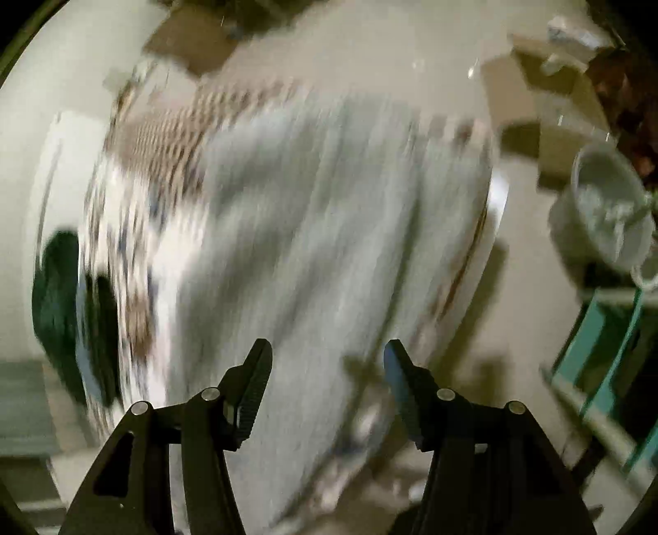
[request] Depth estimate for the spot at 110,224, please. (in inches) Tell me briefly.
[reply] Roughly 20.6 in.
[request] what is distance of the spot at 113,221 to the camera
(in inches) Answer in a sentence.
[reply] The depth is 20.0 in.
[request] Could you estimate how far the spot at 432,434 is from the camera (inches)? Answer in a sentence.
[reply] The depth is 2.5 in.
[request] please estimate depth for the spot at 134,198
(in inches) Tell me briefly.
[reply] Estimated at 17.0 in.
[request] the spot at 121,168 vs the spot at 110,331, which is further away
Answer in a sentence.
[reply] The spot at 121,168 is more distant.
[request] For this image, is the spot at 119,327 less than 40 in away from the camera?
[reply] yes
